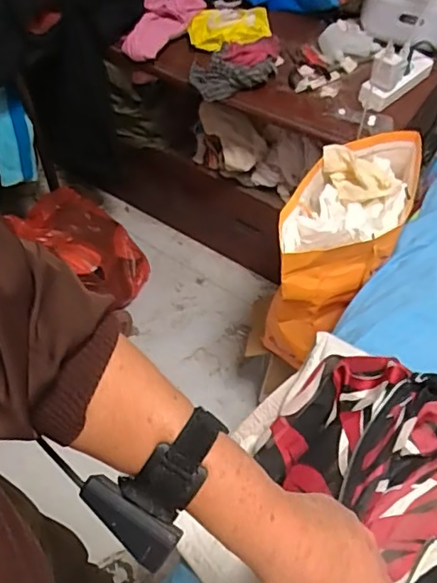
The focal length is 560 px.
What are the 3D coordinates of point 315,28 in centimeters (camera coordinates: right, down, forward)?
(19.6, -53.4, 122.3)

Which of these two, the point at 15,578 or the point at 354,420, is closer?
the point at 15,578

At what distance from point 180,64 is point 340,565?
1.09 meters

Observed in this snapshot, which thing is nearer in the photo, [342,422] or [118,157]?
[342,422]

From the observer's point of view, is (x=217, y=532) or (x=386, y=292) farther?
(x=386, y=292)

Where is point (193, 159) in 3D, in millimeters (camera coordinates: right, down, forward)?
(-63, -313, 1385)

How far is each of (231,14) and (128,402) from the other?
3.491ft

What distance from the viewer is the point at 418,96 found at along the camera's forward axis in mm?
1161

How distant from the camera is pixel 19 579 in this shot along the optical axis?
29.4 cm

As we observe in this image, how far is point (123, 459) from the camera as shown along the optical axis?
0.32m

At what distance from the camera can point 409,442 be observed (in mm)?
681

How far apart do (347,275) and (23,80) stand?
2.525 ft

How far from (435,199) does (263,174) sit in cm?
42.6

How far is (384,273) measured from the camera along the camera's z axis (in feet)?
3.02

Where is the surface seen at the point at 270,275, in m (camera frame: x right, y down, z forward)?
(0.144, -0.041, 1.608)

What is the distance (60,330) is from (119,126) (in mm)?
1166

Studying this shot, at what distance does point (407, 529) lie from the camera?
64.6 centimetres

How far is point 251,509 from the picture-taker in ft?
1.05

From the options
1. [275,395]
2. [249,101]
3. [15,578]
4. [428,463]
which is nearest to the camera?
[15,578]

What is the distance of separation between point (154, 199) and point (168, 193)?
6.4 centimetres

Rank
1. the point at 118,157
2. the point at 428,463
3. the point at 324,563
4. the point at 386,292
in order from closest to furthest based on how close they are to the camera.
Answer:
1. the point at 324,563
2. the point at 428,463
3. the point at 386,292
4. the point at 118,157

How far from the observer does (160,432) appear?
12.49 inches

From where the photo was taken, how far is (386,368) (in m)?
0.74
